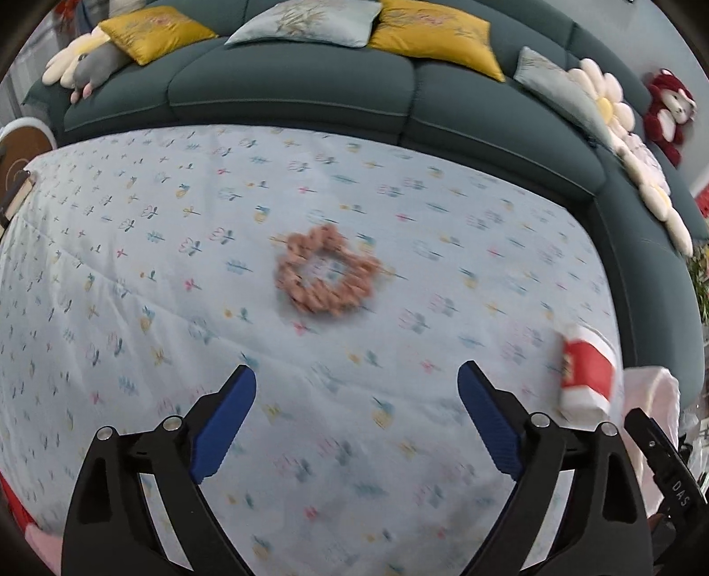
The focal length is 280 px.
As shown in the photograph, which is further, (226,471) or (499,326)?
(499,326)

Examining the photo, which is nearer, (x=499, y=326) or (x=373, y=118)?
(x=499, y=326)

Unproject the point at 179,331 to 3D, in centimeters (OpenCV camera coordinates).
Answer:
(-13.3, 3.3, 17.6)

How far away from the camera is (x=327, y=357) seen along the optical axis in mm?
187

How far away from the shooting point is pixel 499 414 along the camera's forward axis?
0.07 metres

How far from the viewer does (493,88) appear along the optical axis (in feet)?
1.84

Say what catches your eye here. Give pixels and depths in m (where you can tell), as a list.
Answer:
- pink scrunchie (327, 275): 0.214 m
- flowered tablecloth (131, 310): 0.174 m
- cup (586, 377)

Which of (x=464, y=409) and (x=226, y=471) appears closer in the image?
(x=226, y=471)

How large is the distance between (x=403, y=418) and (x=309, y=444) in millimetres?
67

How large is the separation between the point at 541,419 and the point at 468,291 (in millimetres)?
169

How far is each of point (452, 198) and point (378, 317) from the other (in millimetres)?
162

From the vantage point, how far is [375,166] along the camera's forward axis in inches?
10.91

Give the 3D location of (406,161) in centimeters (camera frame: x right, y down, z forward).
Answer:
(6.0, -14.5, 28.9)

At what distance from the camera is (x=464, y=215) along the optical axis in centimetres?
26.5

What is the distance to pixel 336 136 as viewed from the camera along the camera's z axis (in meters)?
0.29

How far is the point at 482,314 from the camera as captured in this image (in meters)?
0.22

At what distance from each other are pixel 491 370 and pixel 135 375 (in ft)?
0.93

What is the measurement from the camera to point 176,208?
222mm
